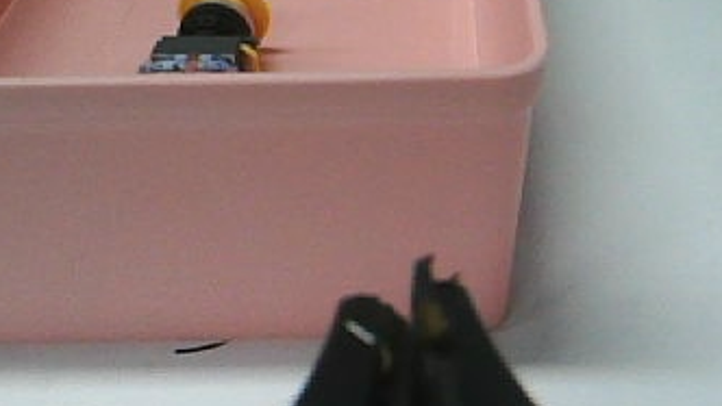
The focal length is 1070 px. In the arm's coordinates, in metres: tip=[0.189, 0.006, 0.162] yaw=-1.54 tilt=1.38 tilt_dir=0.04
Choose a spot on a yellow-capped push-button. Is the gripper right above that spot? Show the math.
Yellow-capped push-button: pixel (209, 24)
Spot straight below the gripper: below the picture
Gap right in the picture ≈ -0.081 m
Gap up in the picture ≈ 0.293 m
Picture right, in the arm's axes = (cos(yaw), sin(yaw)) = (cos(-1.54), sin(-1.54)) = (0.031, -1.000)
Picture up, in the arm's axes = (-sin(yaw), cos(yaw)) = (1.000, 0.031)
Move = gap right × picture right + gap up × picture up = -0.081 × (0.031, -1.000) + 0.293 × (1.000, 0.031) = (0.290, 0.090) m
Goal = tip + move = (0.189, 0.006) + (0.290, 0.090) = (0.479, 0.096) m
Distance to move = √(0.290² + 0.090²) = 0.304 m
Lined up (within 0.02 m)? 0.304 ≥ 0.02, so no
